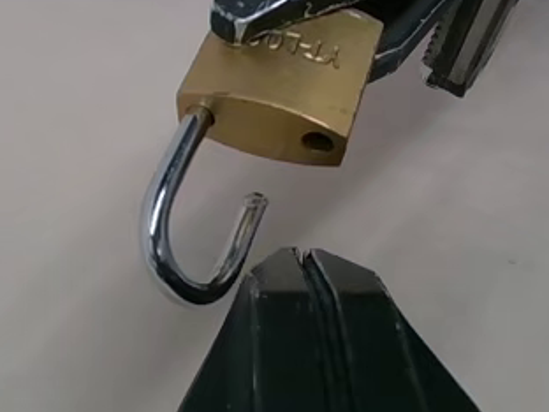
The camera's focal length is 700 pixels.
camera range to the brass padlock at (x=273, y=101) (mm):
94
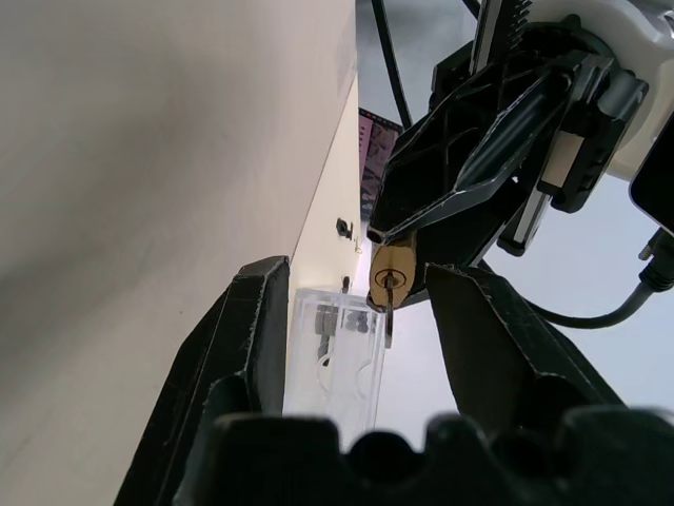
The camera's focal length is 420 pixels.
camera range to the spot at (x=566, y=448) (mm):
54
